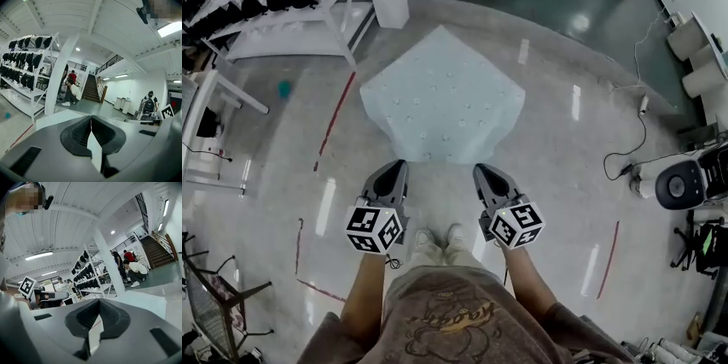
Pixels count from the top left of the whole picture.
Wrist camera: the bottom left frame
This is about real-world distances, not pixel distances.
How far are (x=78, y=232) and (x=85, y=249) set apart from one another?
1.121 meters

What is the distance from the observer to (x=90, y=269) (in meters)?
1.438

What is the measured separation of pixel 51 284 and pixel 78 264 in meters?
5.169

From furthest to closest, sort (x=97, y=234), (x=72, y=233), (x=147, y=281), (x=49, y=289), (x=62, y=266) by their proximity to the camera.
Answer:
(x=49, y=289) → (x=62, y=266) → (x=72, y=233) → (x=97, y=234) → (x=147, y=281)

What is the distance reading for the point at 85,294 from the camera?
3.702 meters

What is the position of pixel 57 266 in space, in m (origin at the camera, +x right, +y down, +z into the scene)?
(-2.665, -0.509, 4.025)

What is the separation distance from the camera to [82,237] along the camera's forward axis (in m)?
2.241

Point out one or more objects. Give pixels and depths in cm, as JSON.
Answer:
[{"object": "tablecloth", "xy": [143, 301], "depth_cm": 30.3}, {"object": "person", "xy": [135, 270], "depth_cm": 115.2}]

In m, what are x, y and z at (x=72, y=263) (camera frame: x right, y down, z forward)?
(-1.596, -0.824, 4.542)

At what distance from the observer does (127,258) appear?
2.017 m

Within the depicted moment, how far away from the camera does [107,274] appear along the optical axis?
282.5 cm

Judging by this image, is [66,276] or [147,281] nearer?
[147,281]

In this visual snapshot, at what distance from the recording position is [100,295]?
2360 millimetres

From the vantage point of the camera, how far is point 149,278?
115.7 cm

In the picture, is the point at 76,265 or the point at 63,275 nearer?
the point at 76,265

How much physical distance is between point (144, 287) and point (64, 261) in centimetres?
458.6

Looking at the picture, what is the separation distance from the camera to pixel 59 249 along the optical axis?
2457 millimetres

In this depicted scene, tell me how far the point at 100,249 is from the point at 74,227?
1257 mm
